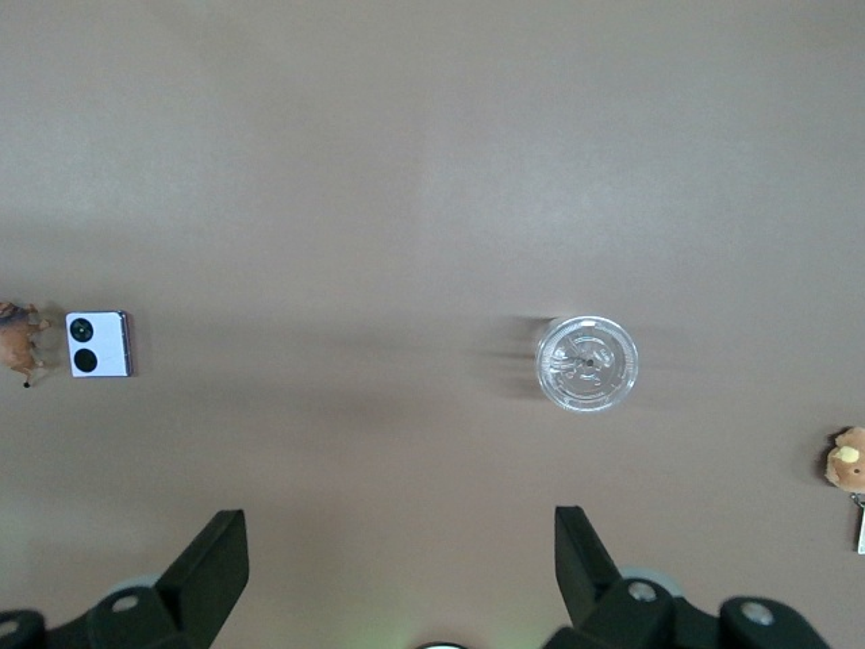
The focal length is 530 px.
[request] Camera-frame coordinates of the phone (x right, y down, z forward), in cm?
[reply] (-43.4, 2.3, 67.0)
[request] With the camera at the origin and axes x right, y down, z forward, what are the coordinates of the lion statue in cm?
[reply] (-54.1, 2.1, 66.8)
